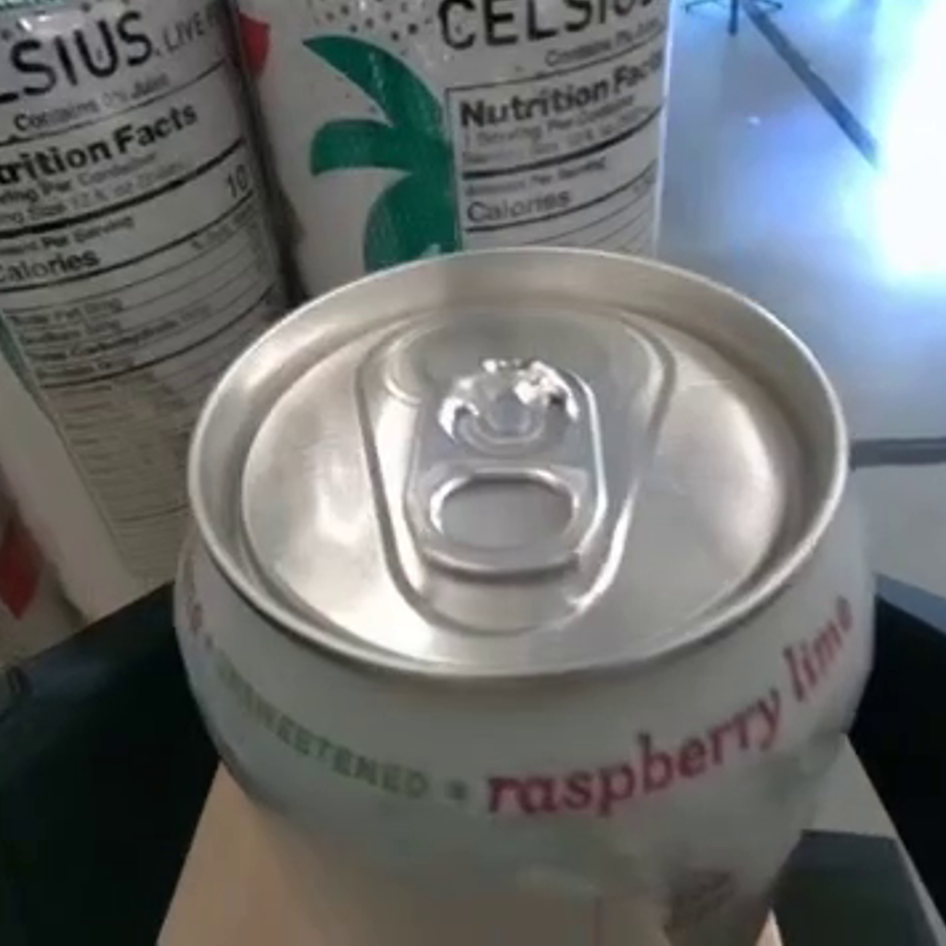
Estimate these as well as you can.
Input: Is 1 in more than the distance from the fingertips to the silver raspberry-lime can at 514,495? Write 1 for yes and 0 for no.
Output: 0
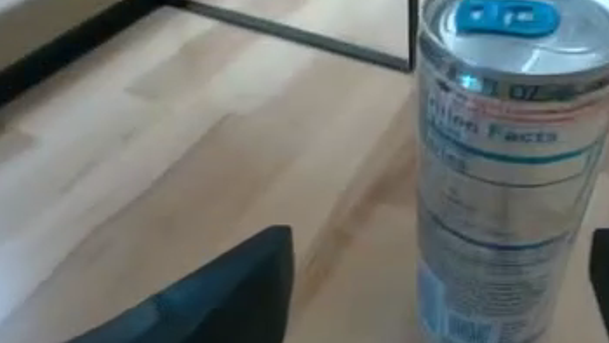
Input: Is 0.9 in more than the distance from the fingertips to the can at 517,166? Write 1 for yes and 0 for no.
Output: 0
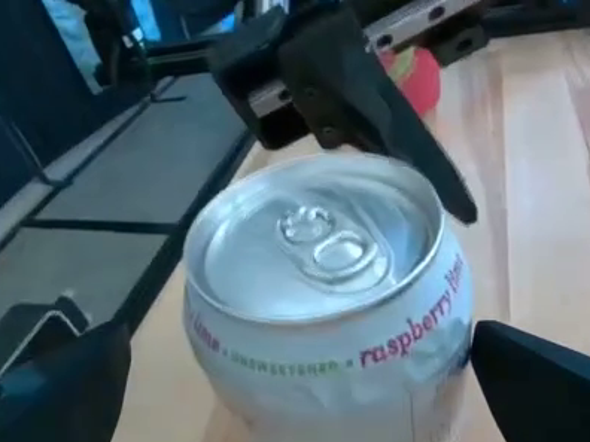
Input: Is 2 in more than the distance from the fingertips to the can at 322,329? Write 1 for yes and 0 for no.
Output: 1
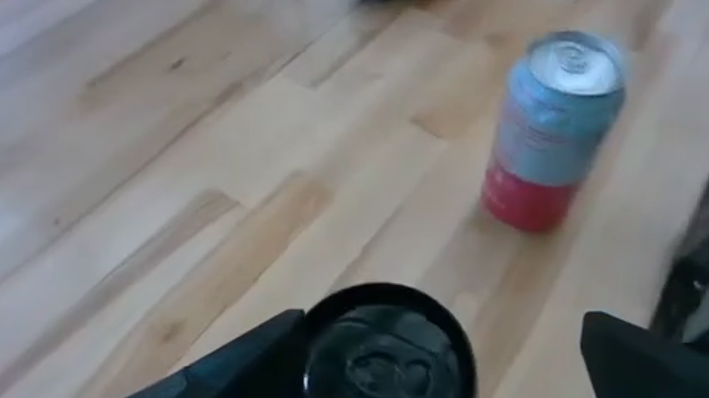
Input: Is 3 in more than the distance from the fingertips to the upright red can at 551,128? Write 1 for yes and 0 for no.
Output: 0
